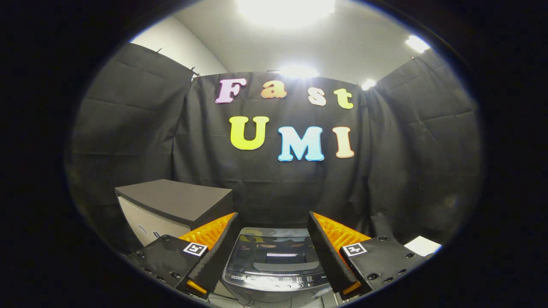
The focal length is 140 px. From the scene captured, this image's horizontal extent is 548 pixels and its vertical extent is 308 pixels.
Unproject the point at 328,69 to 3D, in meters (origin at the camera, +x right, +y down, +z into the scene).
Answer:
(0.957, -1.959, 1.962)

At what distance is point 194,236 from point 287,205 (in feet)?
3.222

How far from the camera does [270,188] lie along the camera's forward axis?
3.320 feet

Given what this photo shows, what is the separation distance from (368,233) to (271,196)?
2.976 ft

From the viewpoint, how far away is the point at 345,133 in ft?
3.496

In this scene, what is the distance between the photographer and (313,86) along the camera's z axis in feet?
3.691

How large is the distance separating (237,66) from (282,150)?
7.658 ft

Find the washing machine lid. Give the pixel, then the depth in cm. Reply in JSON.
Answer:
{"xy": [274, 257], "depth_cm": 37.3}

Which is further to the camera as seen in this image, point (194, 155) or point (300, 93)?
point (300, 93)

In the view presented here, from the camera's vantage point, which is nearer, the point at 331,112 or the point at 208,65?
the point at 331,112

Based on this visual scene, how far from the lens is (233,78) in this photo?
1.088 meters

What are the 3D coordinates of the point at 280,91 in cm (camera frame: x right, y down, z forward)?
(2.7, -70.1, 111.0)

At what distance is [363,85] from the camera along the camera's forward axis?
3.928 ft

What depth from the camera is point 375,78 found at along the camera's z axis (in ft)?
6.048

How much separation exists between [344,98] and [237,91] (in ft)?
3.295

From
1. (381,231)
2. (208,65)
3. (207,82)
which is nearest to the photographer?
(381,231)

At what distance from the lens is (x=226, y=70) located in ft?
6.861

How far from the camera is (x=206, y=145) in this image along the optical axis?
0.996m
